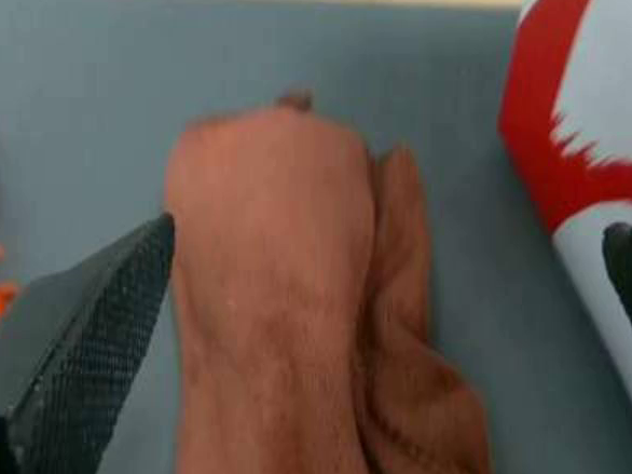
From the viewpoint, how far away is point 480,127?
32.5 centimetres

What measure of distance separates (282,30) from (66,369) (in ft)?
1.160

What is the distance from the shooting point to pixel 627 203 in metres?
0.180

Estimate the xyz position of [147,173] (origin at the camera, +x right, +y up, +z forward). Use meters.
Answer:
(-0.098, 0.028, 0.311)

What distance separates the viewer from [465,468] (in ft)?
0.582

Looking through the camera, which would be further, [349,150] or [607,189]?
[349,150]

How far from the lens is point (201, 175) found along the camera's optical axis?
26.6cm

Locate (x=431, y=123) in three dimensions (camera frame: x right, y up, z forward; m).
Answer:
(0.074, 0.054, 0.330)

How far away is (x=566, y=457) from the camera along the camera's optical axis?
0.659 feet

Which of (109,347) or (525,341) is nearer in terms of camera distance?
(109,347)

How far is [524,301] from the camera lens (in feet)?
0.803

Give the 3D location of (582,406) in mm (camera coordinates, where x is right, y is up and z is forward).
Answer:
(110, -52, 212)

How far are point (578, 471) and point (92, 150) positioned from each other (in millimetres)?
289

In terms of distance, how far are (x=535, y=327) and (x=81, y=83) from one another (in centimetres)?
31.7

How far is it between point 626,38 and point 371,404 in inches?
5.15

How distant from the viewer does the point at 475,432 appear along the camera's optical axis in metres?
0.187

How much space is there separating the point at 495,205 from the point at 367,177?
0.246 feet

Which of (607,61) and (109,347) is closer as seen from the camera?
(109,347)

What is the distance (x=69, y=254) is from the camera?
10.86 inches

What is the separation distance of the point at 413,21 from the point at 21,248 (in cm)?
29.4

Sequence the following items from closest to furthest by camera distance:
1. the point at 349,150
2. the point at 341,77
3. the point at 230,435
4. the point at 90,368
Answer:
the point at 90,368 < the point at 230,435 < the point at 349,150 < the point at 341,77

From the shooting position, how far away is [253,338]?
192 millimetres

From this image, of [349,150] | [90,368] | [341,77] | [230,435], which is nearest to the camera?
[90,368]
